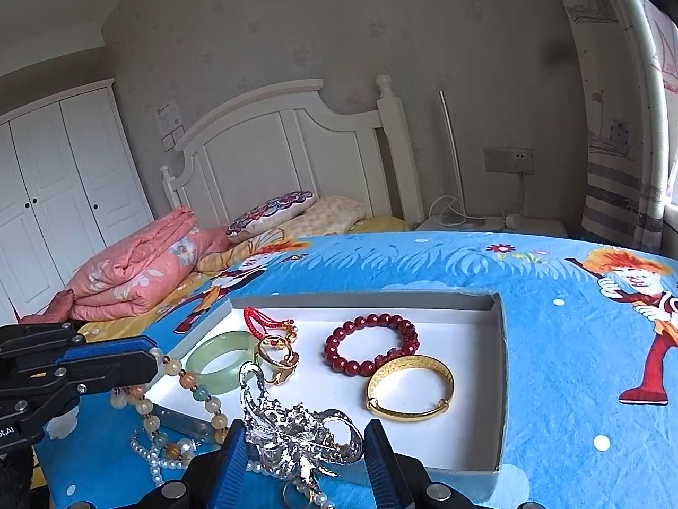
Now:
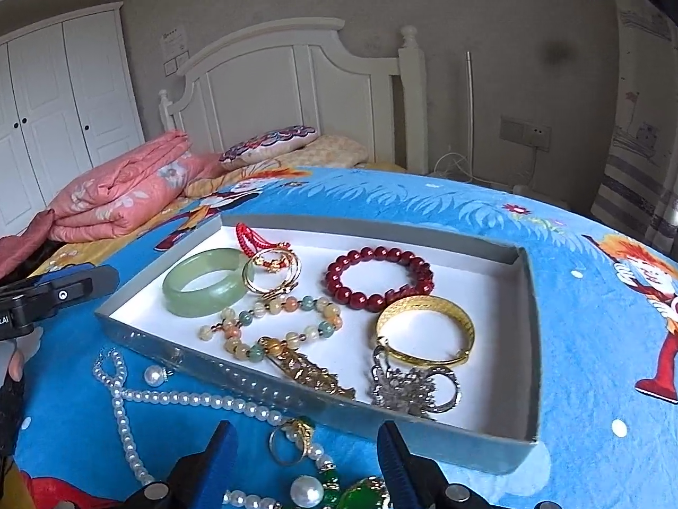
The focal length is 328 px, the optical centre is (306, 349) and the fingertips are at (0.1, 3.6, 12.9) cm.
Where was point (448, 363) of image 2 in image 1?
[430, 413]
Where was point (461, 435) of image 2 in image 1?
[443, 474]
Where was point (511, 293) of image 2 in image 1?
[492, 337]
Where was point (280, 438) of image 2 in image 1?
[291, 491]
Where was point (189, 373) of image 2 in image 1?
[214, 443]
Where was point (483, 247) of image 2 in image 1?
[461, 299]
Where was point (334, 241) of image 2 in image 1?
[331, 314]
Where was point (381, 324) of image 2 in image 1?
[372, 387]
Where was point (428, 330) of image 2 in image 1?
[414, 386]
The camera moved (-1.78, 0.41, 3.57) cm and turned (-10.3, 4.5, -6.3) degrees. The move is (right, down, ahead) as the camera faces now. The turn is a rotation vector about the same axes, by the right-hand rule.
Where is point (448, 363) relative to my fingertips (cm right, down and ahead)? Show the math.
In image 1: (430, 413)
Lens distortion: small
With the camera's turn undone = (430, 413) rotated by (10.3, -4.5, 6.3) degrees = (395, 364)
Disparity in x = 395 − 448 = -53 px
Pixels from centre = 395 − 306 = 89 px
Depth = (focal length × move right − pixels from centre × move ahead) ÷ disparity = (328 × (-1.78) − 89 × 3.57) ÷ (-53) = (-583.84 − 317.73) ÷ (-53) = -901.57 ÷ (-53) = 17.0 cm
Right of the camera ≈ 7.8 cm
Down from the camera ≈ 0.8 cm
From the fingertips = (right, down, depth) − fingertips = (7.8, 0.8, 17.0) − (0.1, 3.6, 12.9) = (7.7, -2.8, 4.1) cm
Between the fingers? no
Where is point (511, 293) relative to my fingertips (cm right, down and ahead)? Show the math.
In image 1: (492, 337)
Lens distortion: too large to triangulate
Depth ≈ 20.3 cm
Right of the camera ≈ 14.9 cm
Down from the camera ≈ -4.1 cm
From the fingertips = (right, down, depth) − fingertips = (14.9, -4.1, 20.3) − (0.1, 3.6, 12.9) = (14.8, -7.7, 7.4) cm
Between the fingers? no
